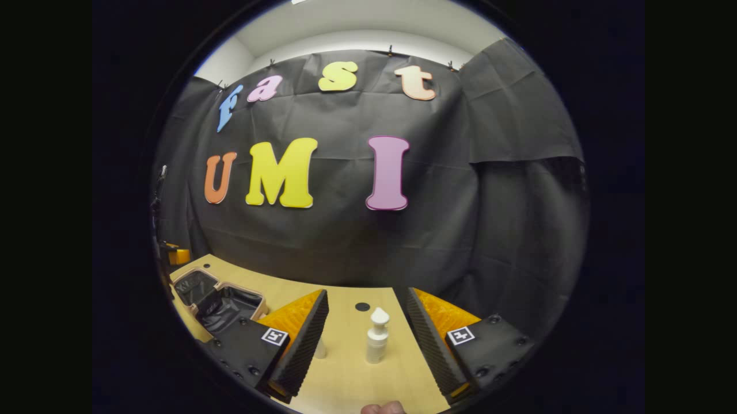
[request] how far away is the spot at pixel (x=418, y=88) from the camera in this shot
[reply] It's roughly 64.7 cm from the lens.
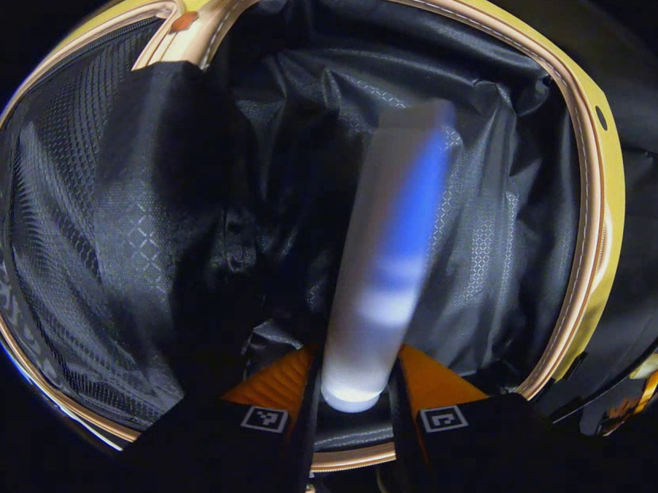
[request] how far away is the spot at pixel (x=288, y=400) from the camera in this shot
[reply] It's roughly 8.2 cm from the lens.
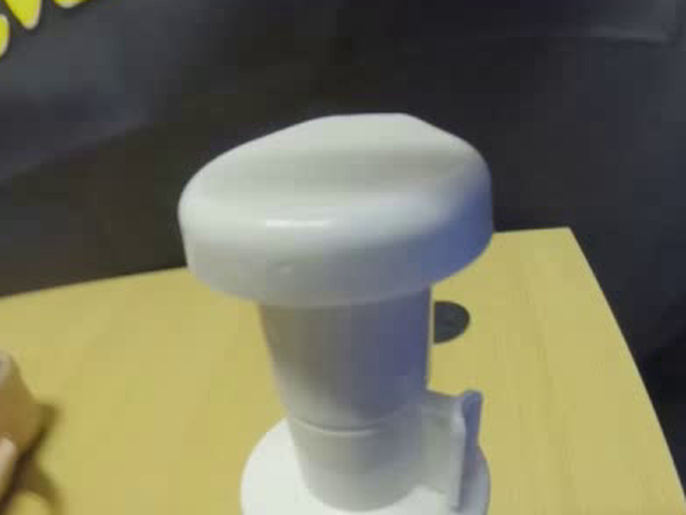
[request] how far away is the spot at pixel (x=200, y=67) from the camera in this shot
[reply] It's roughly 59.4 cm from the lens.
